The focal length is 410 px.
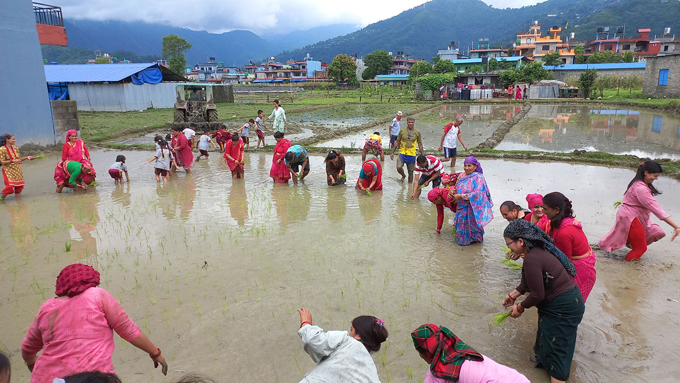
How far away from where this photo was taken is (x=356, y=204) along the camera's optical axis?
326 inches

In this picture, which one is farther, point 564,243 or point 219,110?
point 219,110

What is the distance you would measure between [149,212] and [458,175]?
18.7ft

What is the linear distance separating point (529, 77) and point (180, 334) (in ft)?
156

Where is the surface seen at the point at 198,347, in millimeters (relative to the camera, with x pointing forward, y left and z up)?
(3805, 1315, -1440)

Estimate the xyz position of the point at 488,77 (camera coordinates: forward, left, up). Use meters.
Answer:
(48.97, -17.73, 13.61)

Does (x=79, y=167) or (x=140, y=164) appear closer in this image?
(x=79, y=167)

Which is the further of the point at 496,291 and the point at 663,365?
the point at 496,291

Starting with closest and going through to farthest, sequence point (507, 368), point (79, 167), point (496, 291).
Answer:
point (507, 368) < point (496, 291) < point (79, 167)

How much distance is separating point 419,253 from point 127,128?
1886 cm

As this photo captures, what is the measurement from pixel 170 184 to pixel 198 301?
6194mm

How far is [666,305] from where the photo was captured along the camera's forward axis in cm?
448

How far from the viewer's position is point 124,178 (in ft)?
35.6

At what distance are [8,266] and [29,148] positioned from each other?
10.7 metres

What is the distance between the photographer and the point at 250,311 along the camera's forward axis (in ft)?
14.4

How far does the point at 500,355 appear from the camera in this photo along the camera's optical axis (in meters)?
3.74

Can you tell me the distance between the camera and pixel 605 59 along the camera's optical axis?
201 feet

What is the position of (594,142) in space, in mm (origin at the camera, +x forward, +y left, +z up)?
(15375, -9532, 1834)

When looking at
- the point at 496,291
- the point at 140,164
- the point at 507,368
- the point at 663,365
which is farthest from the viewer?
the point at 140,164

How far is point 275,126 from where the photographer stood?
14914 millimetres

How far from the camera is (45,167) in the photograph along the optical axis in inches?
480

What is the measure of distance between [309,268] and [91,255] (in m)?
3.14

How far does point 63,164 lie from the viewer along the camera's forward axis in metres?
8.99
